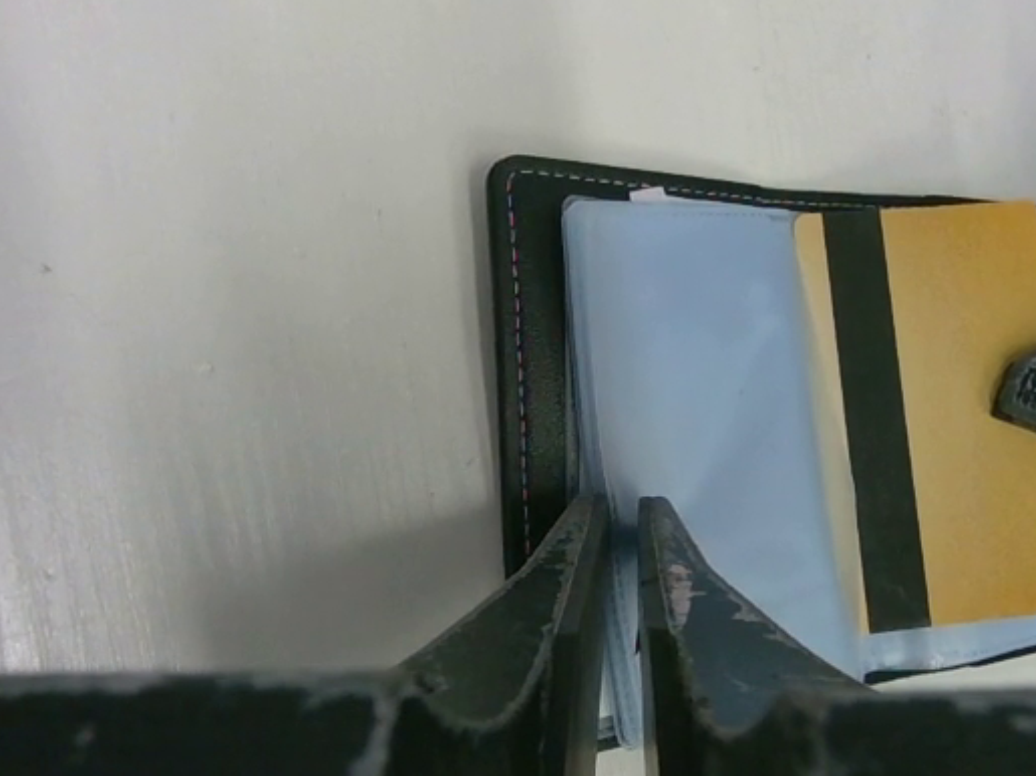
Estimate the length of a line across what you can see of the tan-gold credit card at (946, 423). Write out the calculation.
Physical span ≈ 8.5 cm
Endpoints: (920, 209), (971, 620)
Apparent span = √((971 - 920)² + (620 - 209)²) = 414 px
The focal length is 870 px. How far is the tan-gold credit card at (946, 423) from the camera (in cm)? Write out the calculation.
Distance from the camera = focal length · physical span / apparent span = 870 · 8.5 / 414 = 17.9 cm
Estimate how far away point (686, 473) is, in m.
0.157
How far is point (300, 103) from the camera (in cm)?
13.8
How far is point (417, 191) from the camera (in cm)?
14.6
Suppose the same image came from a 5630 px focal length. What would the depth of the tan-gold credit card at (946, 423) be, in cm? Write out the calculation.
Distance from the camera = focal length · physical span / apparent span = 5630 · 8.5 / 414 = 115.6 cm
